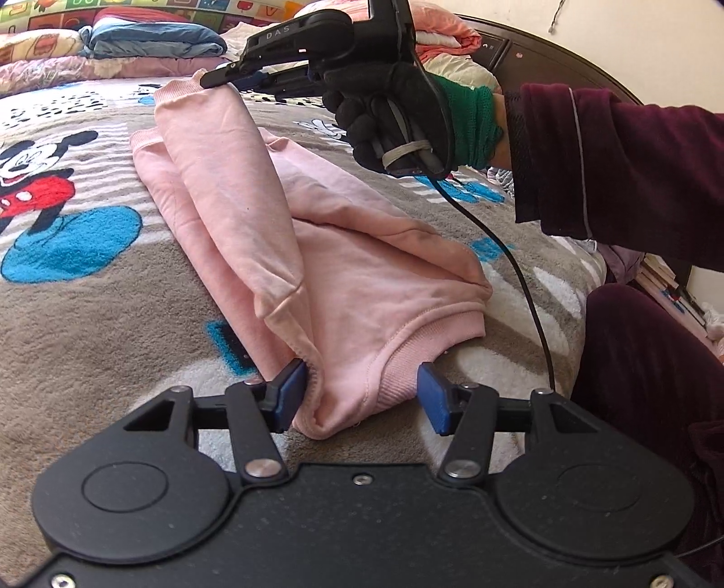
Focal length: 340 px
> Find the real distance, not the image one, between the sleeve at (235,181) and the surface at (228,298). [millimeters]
approx. 77 millimeters
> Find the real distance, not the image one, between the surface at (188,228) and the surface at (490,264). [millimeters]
approx. 275 millimeters
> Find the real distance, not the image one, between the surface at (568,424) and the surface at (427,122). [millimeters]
approx. 217 millimeters
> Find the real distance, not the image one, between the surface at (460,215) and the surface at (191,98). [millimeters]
approx. 332 millimeters
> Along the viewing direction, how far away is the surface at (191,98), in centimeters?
approx. 23.1 centimeters
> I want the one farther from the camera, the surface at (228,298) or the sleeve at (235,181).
the sleeve at (235,181)
